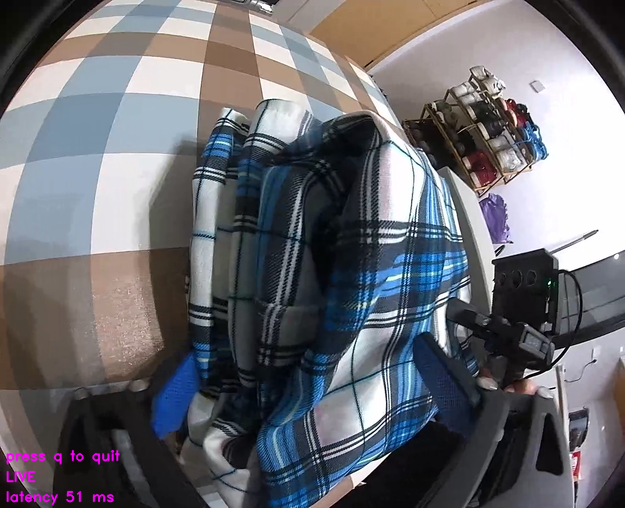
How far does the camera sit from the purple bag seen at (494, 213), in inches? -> 38.9
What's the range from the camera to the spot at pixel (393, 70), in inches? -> 56.8
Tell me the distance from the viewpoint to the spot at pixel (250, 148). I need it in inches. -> 3.6
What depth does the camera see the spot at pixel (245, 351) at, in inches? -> 3.4
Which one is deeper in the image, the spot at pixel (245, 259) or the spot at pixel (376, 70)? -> spot at pixel (376, 70)
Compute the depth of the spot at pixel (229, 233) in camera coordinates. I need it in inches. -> 3.6
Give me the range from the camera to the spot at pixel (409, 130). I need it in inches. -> 50.9
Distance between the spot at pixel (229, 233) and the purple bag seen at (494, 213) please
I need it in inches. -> 54.3
